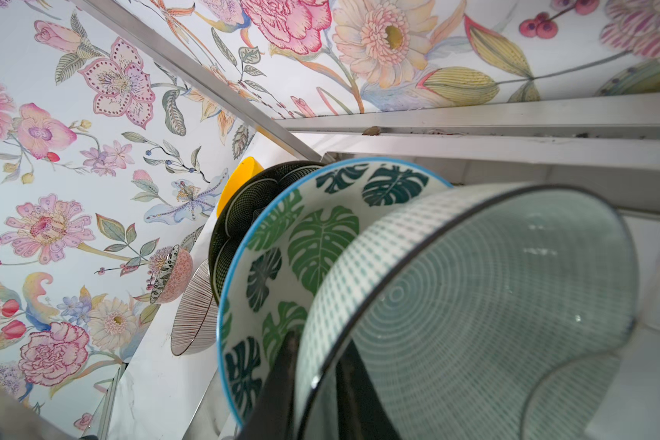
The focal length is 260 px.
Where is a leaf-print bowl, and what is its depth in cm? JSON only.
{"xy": [361, 186], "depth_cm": 11.3}
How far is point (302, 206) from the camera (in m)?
0.11
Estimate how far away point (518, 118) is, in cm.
20.5
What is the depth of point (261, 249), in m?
0.10
